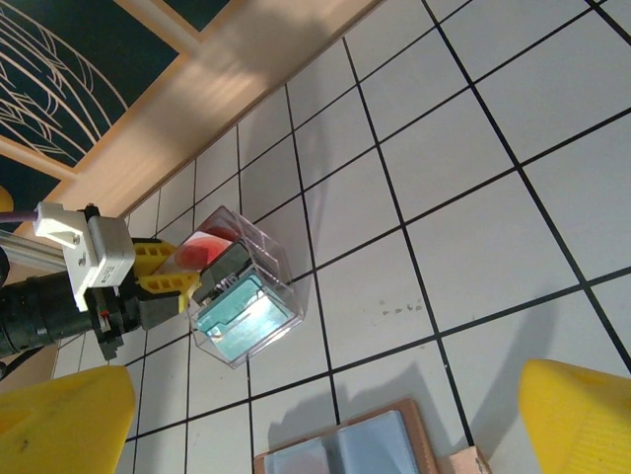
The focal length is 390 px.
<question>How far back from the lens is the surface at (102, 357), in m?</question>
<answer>about 0.599 m</answer>
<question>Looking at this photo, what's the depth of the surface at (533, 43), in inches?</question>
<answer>about 12.6 in</answer>
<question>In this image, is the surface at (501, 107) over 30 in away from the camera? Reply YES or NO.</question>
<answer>NO</answer>
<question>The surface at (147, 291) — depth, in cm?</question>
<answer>about 33.5 cm</answer>
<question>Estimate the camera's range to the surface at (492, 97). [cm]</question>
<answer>about 32.9 cm</answer>
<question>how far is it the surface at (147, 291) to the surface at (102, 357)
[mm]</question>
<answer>about 350 mm</answer>
